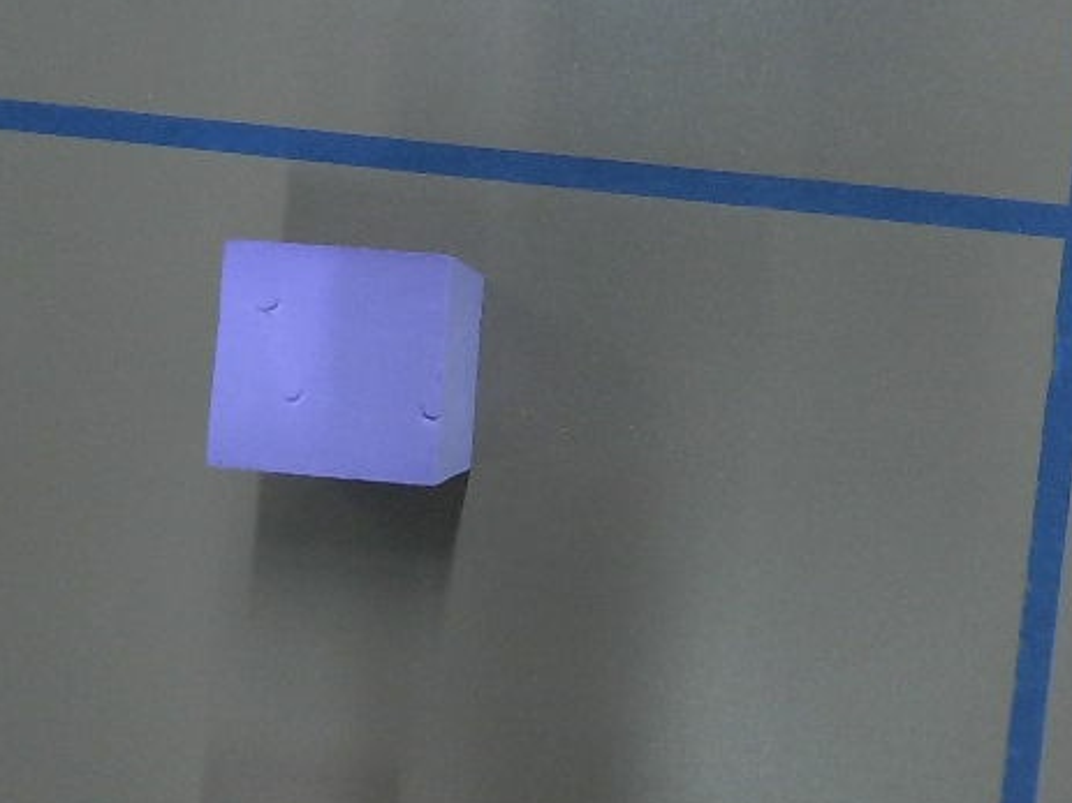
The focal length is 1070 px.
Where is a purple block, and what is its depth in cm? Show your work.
Position in the image: (343, 369)
Opposite edges: (337, 475), (356, 249)
Size in pixels = √((356 - 337)² + (475 - 249)²) = 227 px
Real size ≈ 5.9 cm
Distance from the camera = focal length × real size / size in pixels = 1070 × 5.9 / 227 = 27.8 cm
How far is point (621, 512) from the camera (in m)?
0.333
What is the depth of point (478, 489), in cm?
33.7
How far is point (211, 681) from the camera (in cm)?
34.2
